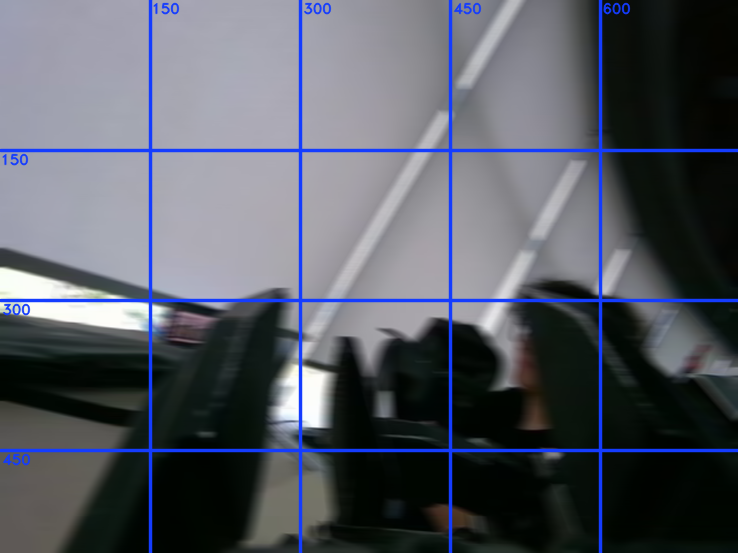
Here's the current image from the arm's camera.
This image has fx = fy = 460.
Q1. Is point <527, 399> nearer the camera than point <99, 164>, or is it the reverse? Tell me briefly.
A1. Going with point <527, 399>.

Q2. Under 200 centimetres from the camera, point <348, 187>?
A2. yes

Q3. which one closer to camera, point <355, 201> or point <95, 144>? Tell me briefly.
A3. Point <95, 144>, it seems.

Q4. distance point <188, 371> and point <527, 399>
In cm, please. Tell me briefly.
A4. The distance is about 16.0 centimetres.

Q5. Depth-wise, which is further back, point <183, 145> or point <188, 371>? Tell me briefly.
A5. My answer is point <183, 145>.

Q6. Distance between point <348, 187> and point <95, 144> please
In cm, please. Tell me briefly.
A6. That's roughly 62.5 centimetres.

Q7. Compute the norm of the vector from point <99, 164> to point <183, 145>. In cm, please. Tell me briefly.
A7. 16.3 centimetres or so.

